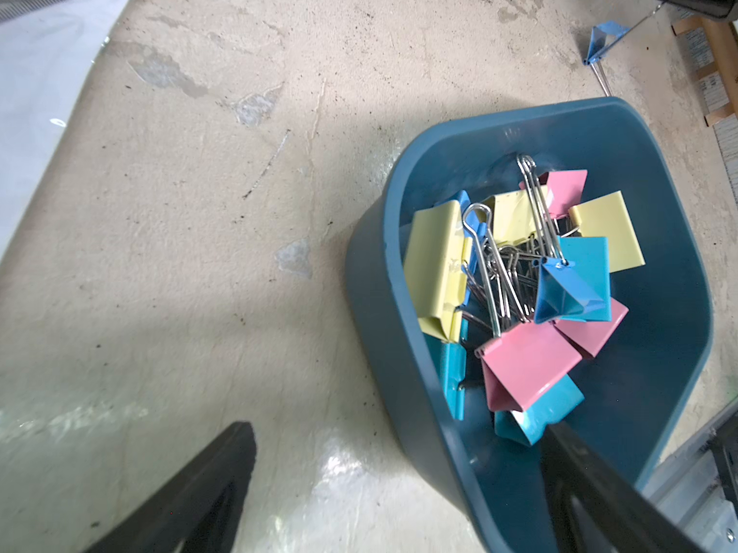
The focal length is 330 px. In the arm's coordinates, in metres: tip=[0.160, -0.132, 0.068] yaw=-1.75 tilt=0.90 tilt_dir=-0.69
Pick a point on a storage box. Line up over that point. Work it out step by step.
Storage box: at (667, 295)
Spot straight below the gripper: (341, 414)
Error right in the image: about 0.206 m
Error up in the image: about 0.059 m
Image right, in the arm's axes = (cos(yaw), sin(yaw)) = (cos(-1.75), sin(-1.75)) = (-0.178, -0.984)
Image up, in the arm's axes = (-sin(yaw), cos(yaw)) = (0.984, -0.178)
Move = error right * image right + error up * image up = 0.206 * (-0.178, -0.984) + 0.059 * (0.984, -0.178) = (0.021, -0.213) m
New position = tip + move = (0.160, -0.132) + (0.021, -0.213) = (0.181, -0.345) m
Distance to move = sqrt(0.021^2 + (-0.213)^2) = 0.214 m
Lined up before moving (within 0.02 m)? 0.214 >= 0.02, so no
